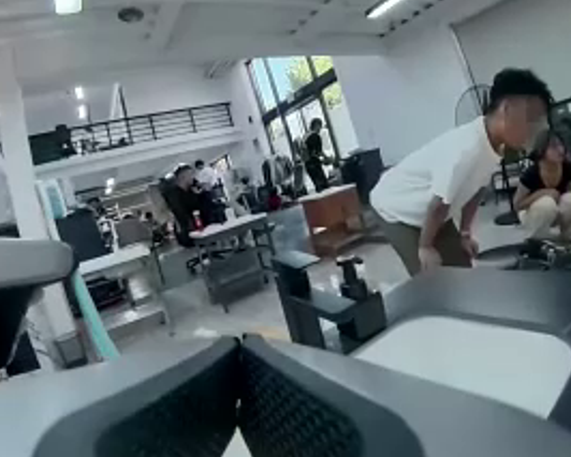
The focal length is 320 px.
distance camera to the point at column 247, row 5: 2.82 m
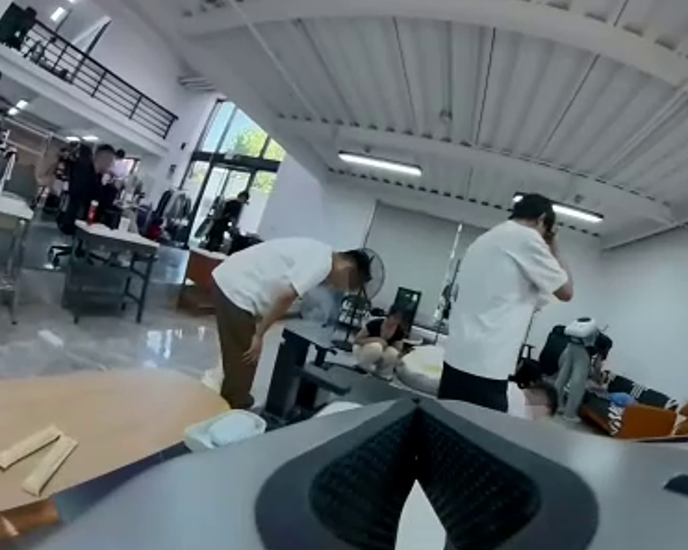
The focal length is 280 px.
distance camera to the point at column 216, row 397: 1.08 m
